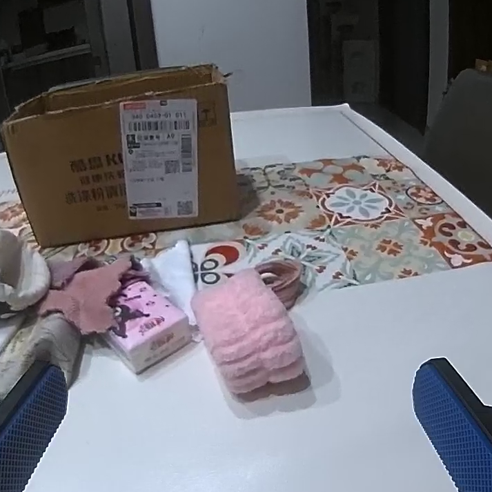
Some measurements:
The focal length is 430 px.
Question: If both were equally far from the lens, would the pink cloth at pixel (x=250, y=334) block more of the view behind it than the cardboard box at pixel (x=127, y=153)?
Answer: No.

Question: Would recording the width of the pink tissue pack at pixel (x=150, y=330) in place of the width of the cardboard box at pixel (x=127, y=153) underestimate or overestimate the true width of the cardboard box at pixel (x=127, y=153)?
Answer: Underestimate.

